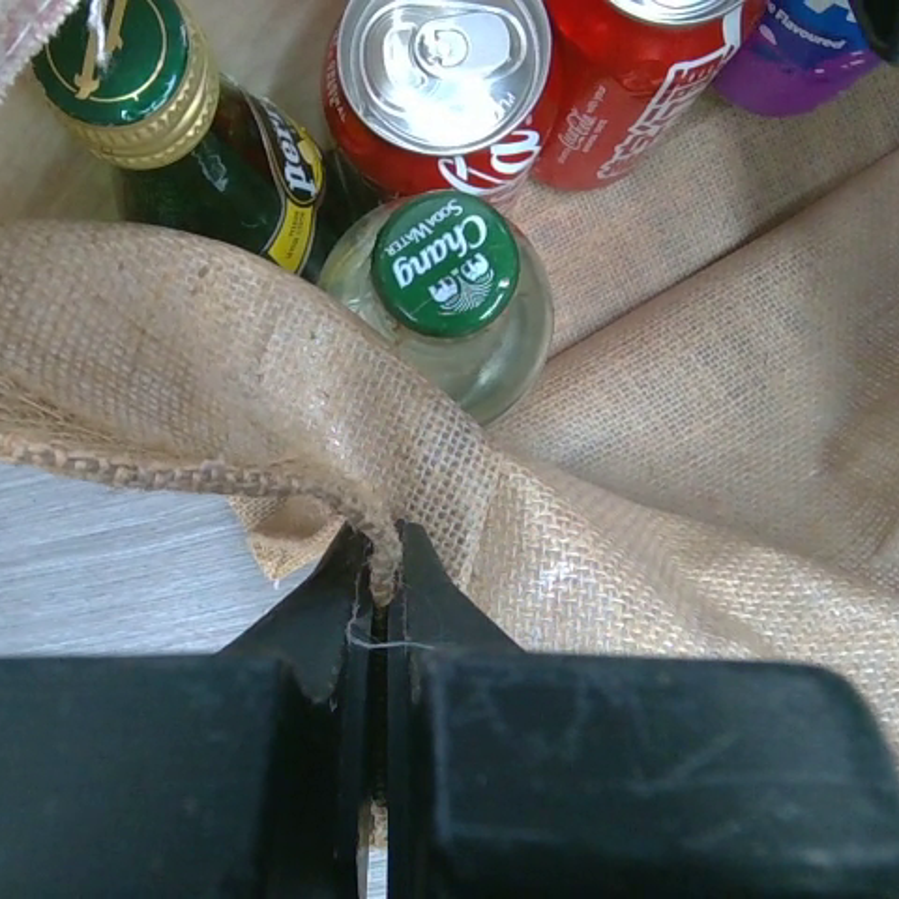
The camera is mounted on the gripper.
With y measured downward from the top of the image, whose center has the higher y number, the green-capped bottle located at <446, 280> or the gold-and-green cap located at <141, 111>?
Options: the gold-and-green cap | the green-capped bottle
=> the green-capped bottle
Seen from the wrist camera, if the arm fetches the gold-and-green cap located at <141, 111> and brings it back to the gripper's starting point, is the trip back a move to the left?
Options: yes | no
=> no
Once the picture is given a quarter turn to the left, is the green-capped bottle located at <446, 280> positioned higher or lower than the gold-and-green cap located at <141, 111>?
Options: lower | higher
=> higher
Rejecting the object shown higher in the frame, which of the gold-and-green cap located at <141, 111> or the green-capped bottle located at <446, 280> would be chosen?
Options: the green-capped bottle | the gold-and-green cap
=> the green-capped bottle
